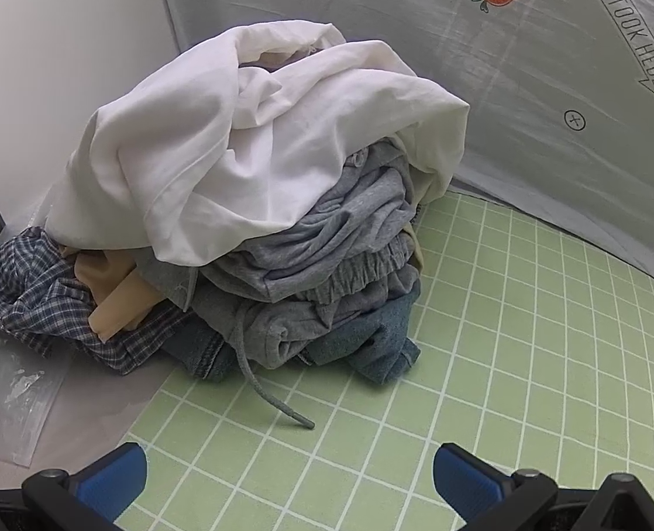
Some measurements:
Which of point (75, 73) and point (419, 158) is the camera farther from?
point (75, 73)
Need depth of point (316, 293) from the camera. I need it in cm. Round it.
32 cm
depth check: point (134, 527) beyond point (416, 143)? (Y/N)
N
What distance separates point (392, 109) from the camera? I need it in cm. Round it.
31 cm
What distance separates point (316, 293) from point (134, 527)? I need it in cm. Round it.
21 cm
What's the spatial distance between point (419, 158) and point (392, 109)? I need it in cm. Round it.
10 cm
Give me the depth of point (24, 306). I need it in cm. Round it.
30 cm
